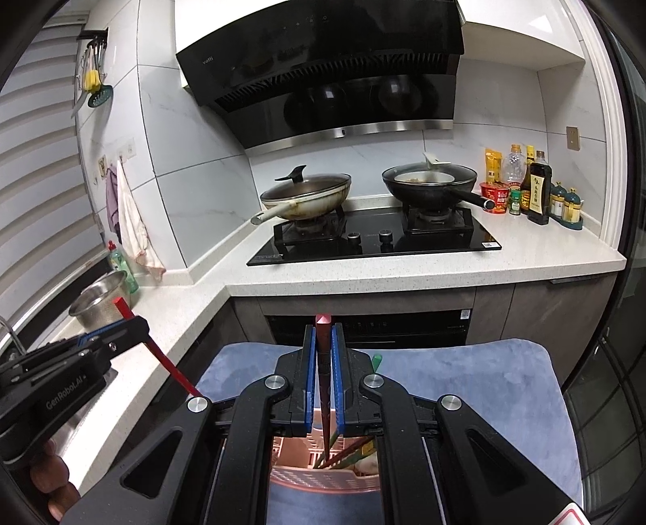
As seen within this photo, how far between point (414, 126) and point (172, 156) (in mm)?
874

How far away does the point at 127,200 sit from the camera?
0.59 meters

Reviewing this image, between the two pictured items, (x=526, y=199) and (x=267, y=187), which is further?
(x=267, y=187)

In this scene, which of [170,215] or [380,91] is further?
[380,91]

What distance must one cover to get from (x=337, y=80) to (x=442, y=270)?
0.72 m

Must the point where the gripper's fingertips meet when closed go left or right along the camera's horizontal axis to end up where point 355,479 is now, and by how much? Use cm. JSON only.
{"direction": "right", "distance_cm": 2.9}

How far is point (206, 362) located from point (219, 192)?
24.64 inches

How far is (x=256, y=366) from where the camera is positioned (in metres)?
0.47

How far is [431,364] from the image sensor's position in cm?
38.9

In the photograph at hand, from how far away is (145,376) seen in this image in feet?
1.26

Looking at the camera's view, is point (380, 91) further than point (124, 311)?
Yes

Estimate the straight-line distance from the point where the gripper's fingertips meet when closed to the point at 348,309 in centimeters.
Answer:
52.5

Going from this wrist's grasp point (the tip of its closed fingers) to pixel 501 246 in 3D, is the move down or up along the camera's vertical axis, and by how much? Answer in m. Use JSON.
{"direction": "up", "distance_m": 0.105}

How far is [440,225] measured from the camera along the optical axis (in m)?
0.73

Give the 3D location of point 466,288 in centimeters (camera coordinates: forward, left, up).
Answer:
(54.7, -34.9, -4.1)

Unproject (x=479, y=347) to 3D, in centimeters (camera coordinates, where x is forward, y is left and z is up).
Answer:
(38.8, -29.0, -14.2)

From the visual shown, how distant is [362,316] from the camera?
2.148 feet

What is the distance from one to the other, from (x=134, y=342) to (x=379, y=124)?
1.00 meters

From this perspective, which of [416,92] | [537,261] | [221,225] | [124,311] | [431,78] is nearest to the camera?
[124,311]

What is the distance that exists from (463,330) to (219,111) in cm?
114.2

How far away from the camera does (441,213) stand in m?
0.74

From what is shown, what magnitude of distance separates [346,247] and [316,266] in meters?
0.12

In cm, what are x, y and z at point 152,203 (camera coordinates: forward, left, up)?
(60.8, 52.1, 20.6)

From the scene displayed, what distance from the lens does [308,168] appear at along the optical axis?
41.23 inches

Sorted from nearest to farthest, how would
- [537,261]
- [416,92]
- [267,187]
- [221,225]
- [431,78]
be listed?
[537,261] → [431,78] → [416,92] → [221,225] → [267,187]

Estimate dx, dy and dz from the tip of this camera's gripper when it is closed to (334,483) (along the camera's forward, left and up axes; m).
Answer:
(0.069, -0.010, -0.193)

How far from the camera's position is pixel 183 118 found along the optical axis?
63.5 centimetres
